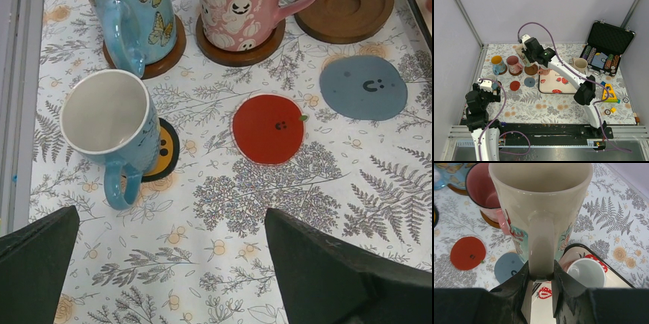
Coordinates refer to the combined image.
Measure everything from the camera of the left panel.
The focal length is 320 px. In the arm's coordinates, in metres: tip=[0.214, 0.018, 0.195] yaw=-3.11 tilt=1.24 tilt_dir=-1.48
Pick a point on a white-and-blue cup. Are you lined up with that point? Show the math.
White-and-blue cup: at (110, 130)
Spot straight below the gripper: (205, 259)
Error right in the picture ≈ -0.093 m
Error up in the picture ≈ 0.132 m
Picture right, in the arm's axes = (cos(yaw), sin(yaw)) = (cos(-3.11), sin(-3.11)) = (-1.000, -0.032)
Picture up, in the arm's axes = (-sin(yaw), cos(yaw)) = (0.032, -1.000)
Move = error right * picture right + error up * picture up = -0.093 * (-1.000, -0.032) + 0.132 * (0.032, -1.000) = (0.097, -0.129) m
New position = tip + move = (0.214, 0.018) + (0.097, -0.129) = (0.311, -0.111) m
Length of the move = sqrt(0.097^2 + (-0.129)^2) = 0.161 m
Lined up (within 0.02 m)? 0.161 >= 0.02, so no
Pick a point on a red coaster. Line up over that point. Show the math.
Red coaster: at (268, 128)
Spot straight below the gripper: (205, 259)
Error right in the picture ≈ 0.075 m
Error up in the picture ≈ 0.139 m
Picture right, in the arm's axes = (cos(yaw), sin(yaw)) = (cos(-3.11), sin(-3.11)) = (-1.000, -0.032)
Picture up, in the arm's axes = (-sin(yaw), cos(yaw)) = (0.032, -1.000)
Move = error right * picture right + error up * picture up = 0.075 * (-1.000, -0.032) + 0.139 * (0.032, -1.000) = (-0.071, -0.141) m
New position = tip + move = (0.214, 0.018) + (-0.071, -0.141) = (0.143, -0.123) m
Length of the move = sqrt((-0.071)^2 + (-0.141)^2) = 0.158 m
Lined up before the move (within 0.02 m)? 0.158 >= 0.02, so no
